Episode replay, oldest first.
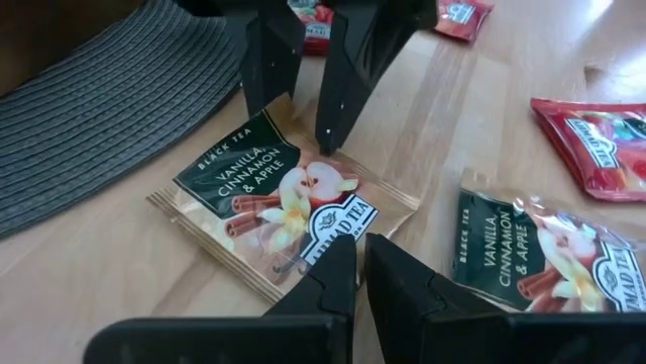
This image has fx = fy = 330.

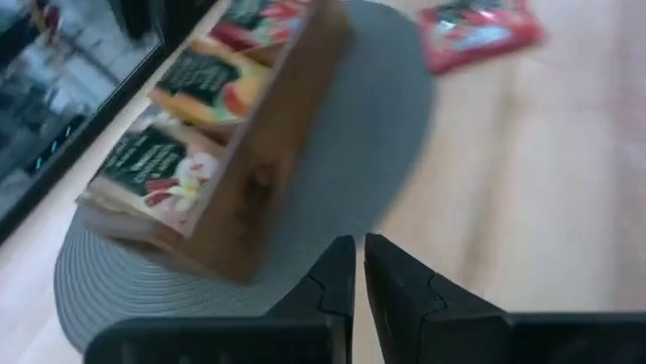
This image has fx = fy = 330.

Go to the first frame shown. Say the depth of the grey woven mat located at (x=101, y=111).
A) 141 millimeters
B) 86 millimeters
A) 141 millimeters

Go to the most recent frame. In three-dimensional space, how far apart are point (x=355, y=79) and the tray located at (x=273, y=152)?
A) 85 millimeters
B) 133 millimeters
A) 85 millimeters

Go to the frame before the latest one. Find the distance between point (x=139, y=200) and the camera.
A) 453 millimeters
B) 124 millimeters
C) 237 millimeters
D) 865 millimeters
B) 124 millimeters

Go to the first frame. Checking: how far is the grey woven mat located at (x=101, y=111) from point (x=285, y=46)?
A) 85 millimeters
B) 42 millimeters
A) 85 millimeters

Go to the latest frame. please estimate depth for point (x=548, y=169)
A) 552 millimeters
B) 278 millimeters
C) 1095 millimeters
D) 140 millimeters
D) 140 millimeters

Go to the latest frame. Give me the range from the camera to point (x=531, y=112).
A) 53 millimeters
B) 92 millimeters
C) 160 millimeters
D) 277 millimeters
C) 160 millimeters

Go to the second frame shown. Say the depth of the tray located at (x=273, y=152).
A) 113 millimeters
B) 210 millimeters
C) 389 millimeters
B) 210 millimeters

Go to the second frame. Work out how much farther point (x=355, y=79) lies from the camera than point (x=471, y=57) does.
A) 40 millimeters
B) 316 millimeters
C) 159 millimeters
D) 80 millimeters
A) 40 millimeters

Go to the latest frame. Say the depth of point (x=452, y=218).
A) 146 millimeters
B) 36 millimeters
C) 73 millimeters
A) 146 millimeters

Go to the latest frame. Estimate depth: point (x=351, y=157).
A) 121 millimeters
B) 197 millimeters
B) 197 millimeters

